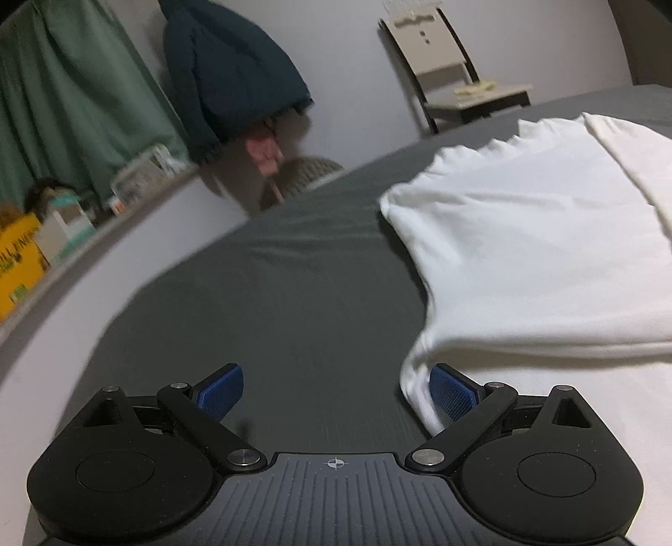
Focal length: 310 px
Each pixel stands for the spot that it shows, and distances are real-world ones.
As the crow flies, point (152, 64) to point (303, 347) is 53.1 inches.
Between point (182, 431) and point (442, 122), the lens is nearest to point (182, 431).
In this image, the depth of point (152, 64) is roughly 33.7 inches.
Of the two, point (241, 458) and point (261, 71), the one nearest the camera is point (241, 458).
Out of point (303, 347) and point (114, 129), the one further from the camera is point (114, 129).
